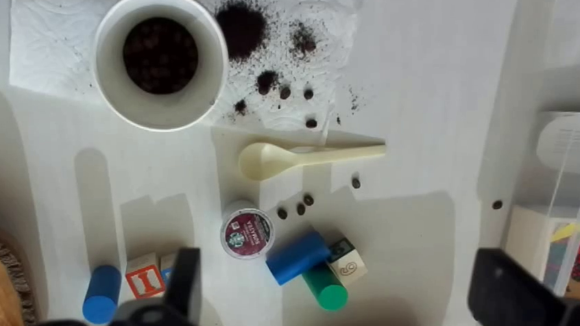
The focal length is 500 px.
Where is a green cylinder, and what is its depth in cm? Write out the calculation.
Location: (329, 292)
Edges: (313, 266), (339, 308)
Apparent span = √((339 − 313)² + (308 − 266)²) = 49 px
True span ≈ 4.7 cm
Depth = focal length × true span ÷ apparent span = 500 × 4.7 ÷ 49 = 48.0 cm
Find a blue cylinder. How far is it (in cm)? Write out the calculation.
Location: (293, 261)
Edges: (271, 273), (324, 242)
Apparent span = √((324 − 271)² + (273 − 242)²) = 61 px
True span ≈ 5.9 cm
Depth = focal length × true span ÷ apparent span = 500 × 5.9 ÷ 61 = 48.4 cm
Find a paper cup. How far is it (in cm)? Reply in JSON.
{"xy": [155, 111], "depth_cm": 37.4}
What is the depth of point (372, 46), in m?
0.452
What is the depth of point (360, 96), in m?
0.466
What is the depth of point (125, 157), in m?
0.454
